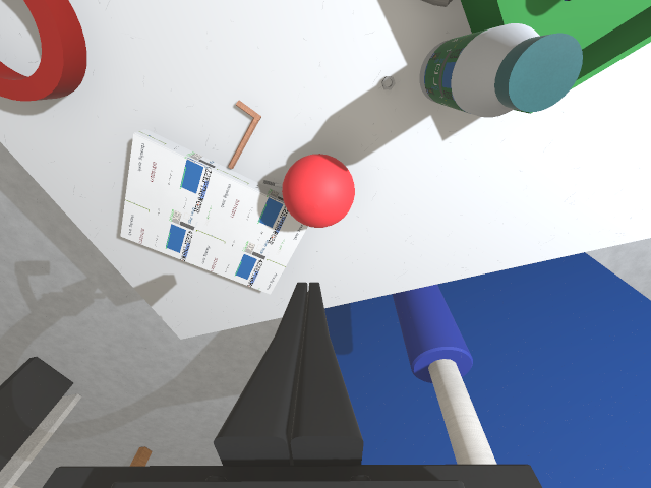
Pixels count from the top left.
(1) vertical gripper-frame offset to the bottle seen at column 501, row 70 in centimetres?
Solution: You need 9.7 centimetres up.
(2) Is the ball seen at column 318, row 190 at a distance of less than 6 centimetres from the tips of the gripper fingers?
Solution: nope
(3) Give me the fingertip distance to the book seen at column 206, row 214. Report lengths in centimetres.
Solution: My estimate: 19.3 centimetres.
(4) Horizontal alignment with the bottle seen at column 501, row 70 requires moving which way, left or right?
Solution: Should be right.
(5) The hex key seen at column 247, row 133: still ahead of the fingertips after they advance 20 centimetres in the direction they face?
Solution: nope
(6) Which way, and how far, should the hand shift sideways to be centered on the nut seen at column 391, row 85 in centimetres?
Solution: Maybe 6.4 centimetres to the right.
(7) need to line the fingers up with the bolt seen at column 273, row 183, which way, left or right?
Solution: Going by the photo, left.
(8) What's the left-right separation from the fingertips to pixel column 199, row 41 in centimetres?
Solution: For pixel column 199, row 41: 9.4 centimetres to the left.
